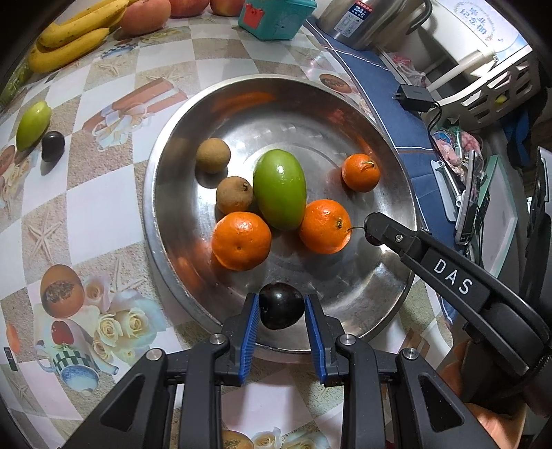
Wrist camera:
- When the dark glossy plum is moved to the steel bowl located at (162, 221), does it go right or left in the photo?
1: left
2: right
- 1
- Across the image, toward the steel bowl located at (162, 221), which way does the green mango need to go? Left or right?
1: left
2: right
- 1
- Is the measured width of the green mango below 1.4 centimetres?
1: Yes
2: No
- 2
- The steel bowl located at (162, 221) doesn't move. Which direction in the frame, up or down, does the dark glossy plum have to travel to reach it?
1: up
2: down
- 1
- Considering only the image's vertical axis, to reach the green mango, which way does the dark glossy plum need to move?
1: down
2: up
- 2
